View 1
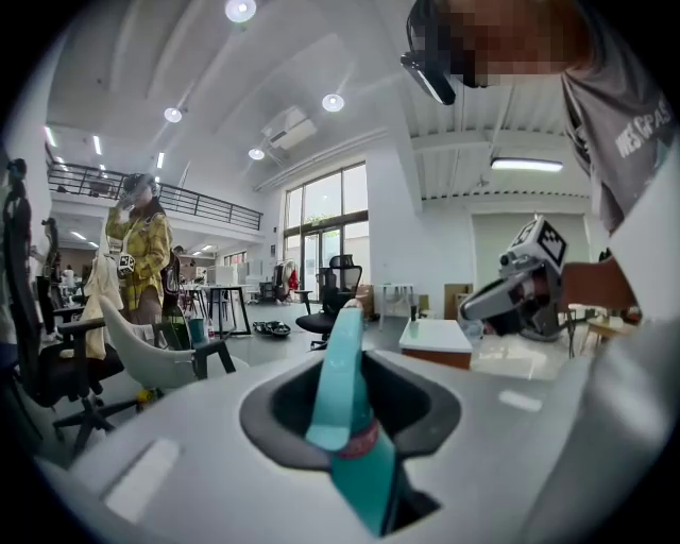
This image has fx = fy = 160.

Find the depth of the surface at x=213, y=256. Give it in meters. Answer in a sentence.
Relative to the camera, the surface at x=213, y=256 sits at a depth of 7.41 m.
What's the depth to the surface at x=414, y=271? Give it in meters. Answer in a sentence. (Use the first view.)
From where the picture was taken, the surface at x=414, y=271 is about 3.49 m away.
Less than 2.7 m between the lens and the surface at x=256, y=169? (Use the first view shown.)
no
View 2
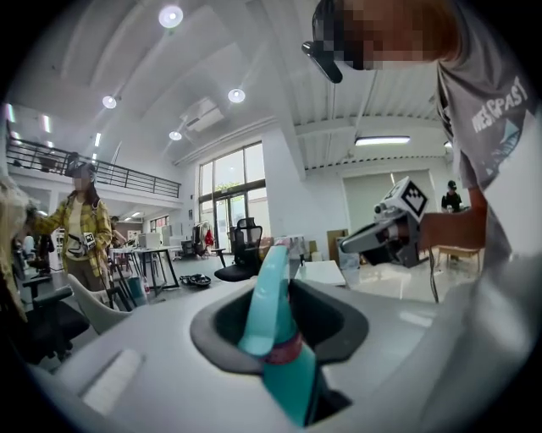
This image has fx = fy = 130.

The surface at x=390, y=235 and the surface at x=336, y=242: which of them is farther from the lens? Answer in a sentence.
Of the surface at x=390, y=235 and the surface at x=336, y=242, the one farther from the camera is the surface at x=336, y=242.
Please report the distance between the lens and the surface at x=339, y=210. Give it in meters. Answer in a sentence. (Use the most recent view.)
The surface at x=339, y=210 sits 3.53 m from the camera.
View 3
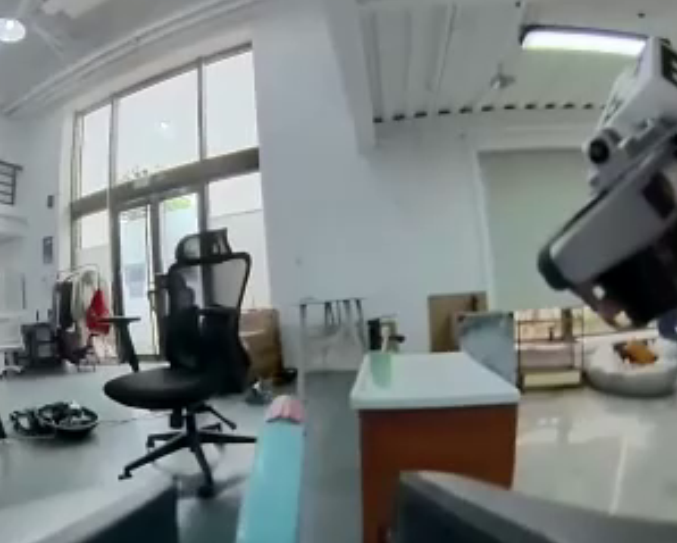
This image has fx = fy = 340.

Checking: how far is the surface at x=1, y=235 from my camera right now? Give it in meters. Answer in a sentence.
In camera coordinates, the surface at x=1, y=235 has a depth of 4.25 m.
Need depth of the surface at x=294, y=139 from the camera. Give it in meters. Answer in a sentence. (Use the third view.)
Looking through the camera, the surface at x=294, y=139 is about 3.95 m away.
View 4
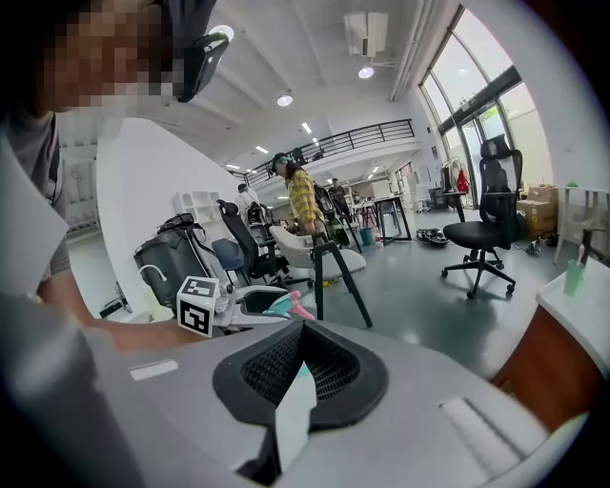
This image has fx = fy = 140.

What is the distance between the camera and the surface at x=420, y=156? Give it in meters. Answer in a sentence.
The surface at x=420, y=156 lies at roughly 4.28 m from the camera.
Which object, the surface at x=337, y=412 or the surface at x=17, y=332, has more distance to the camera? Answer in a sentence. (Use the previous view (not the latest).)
Of the surface at x=337, y=412 and the surface at x=17, y=332, the more remote from the camera is the surface at x=17, y=332.
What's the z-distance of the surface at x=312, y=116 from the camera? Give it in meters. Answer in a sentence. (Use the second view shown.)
In camera coordinates, the surface at x=312, y=116 has a depth of 1.71 m.
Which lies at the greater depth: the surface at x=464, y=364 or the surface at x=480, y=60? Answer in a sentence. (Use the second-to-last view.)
Comparing how far the surface at x=464, y=364 and the surface at x=480, y=60 are from the camera, the farther is the surface at x=480, y=60.
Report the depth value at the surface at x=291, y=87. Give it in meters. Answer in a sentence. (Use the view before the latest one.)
The image puts the surface at x=291, y=87 at a depth of 4.00 m.
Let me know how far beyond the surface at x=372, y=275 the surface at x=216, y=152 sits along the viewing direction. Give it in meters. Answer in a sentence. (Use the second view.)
The difference in camera distance, the surface at x=216, y=152 minus the surface at x=372, y=275, is 2.83 m.
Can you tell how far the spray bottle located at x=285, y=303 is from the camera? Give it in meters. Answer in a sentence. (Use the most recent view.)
The depth of the spray bottle located at x=285, y=303 is 0.23 m.
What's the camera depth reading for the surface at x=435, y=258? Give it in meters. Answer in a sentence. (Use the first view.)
The surface at x=435, y=258 is at a depth of 3.28 m.
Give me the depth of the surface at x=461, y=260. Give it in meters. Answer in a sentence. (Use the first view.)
Along the camera's viewing axis, the surface at x=461, y=260 is 3.03 m out.
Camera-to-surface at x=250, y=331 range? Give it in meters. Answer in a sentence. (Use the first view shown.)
The estimated depth of the surface at x=250, y=331 from the camera is 2.14 m.
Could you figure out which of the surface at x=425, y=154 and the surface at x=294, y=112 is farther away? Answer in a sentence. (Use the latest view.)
In terms of distance to the camera, between the surface at x=425, y=154 and the surface at x=294, y=112 the larger belongs to the surface at x=294, y=112.
